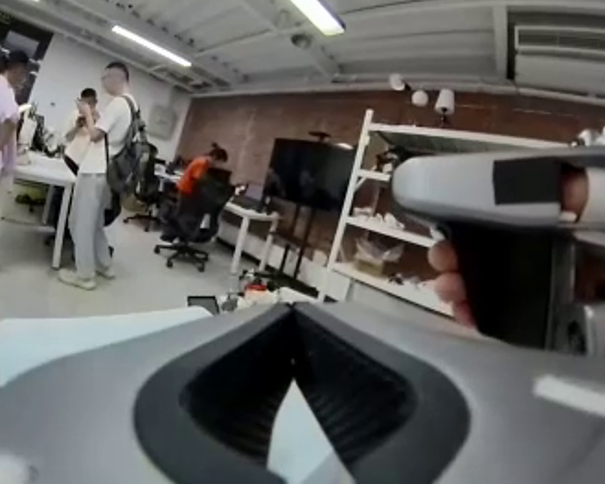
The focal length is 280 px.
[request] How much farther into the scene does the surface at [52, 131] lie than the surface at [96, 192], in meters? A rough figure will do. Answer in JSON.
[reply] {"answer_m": 1.0}
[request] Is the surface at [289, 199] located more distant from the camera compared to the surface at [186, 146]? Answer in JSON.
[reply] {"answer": false}
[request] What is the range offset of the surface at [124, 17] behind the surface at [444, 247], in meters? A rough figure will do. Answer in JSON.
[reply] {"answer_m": 2.3}
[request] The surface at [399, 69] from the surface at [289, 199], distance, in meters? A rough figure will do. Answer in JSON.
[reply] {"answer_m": 2.1}
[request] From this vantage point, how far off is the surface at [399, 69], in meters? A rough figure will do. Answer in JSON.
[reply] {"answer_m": 2.8}
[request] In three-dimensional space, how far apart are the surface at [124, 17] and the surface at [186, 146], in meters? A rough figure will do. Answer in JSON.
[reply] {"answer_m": 2.7}
